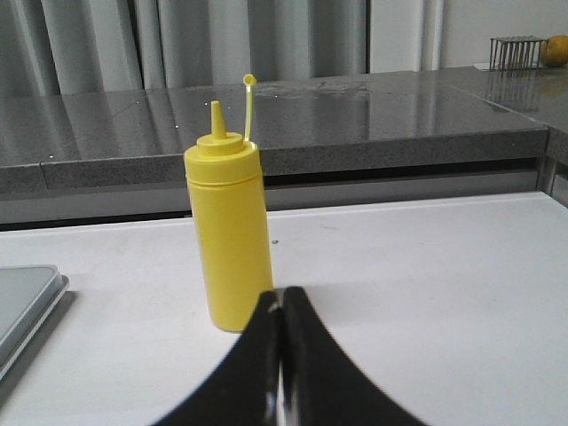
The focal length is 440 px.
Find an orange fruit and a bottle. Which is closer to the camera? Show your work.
Orange fruit: pixel (555, 48), depth ≈ 97.3 cm
Bottle: pixel (224, 172), depth ≈ 33.2 cm
Depths: 33.2 < 97.3
Closer: bottle
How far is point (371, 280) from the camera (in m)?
0.451
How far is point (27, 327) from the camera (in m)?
0.388
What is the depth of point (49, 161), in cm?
59.9
